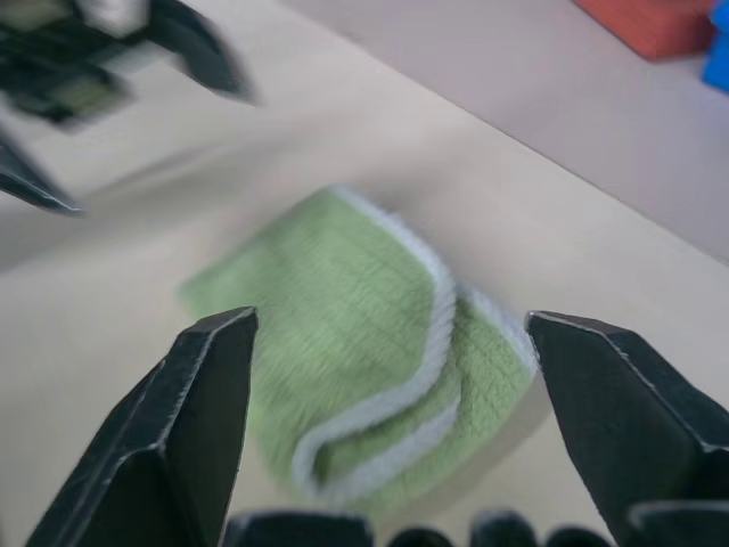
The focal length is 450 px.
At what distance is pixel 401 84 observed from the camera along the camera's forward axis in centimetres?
39.2

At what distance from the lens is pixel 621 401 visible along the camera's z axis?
7.0 cm

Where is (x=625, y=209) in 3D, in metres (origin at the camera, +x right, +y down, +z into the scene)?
(0.175, -0.043, 0.295)

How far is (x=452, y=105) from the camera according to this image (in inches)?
14.54

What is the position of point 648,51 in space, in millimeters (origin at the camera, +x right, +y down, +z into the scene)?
(258, -198, 399)

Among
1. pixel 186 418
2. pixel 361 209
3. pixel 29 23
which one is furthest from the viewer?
pixel 361 209

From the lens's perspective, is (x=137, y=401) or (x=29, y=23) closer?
(x=137, y=401)

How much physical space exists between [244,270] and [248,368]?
0.554 feet

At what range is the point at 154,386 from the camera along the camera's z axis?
0.065 meters

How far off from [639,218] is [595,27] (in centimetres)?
26.3

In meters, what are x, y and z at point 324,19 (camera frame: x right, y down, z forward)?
(-0.038, -0.269, 0.476)

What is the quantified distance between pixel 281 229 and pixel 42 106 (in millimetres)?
125

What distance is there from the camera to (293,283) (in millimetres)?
231

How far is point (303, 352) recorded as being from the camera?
0.198 m

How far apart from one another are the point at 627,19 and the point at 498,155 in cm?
22.1

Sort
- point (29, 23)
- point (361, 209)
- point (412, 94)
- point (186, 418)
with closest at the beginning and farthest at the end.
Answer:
point (186, 418) < point (29, 23) < point (361, 209) < point (412, 94)

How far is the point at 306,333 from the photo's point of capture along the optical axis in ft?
0.672

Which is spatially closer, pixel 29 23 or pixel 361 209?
pixel 29 23

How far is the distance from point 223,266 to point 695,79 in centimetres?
41.8

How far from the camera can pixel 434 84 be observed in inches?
15.47

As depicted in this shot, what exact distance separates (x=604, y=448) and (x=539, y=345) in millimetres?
28

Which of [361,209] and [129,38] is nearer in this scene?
[129,38]

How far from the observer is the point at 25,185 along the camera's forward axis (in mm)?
172
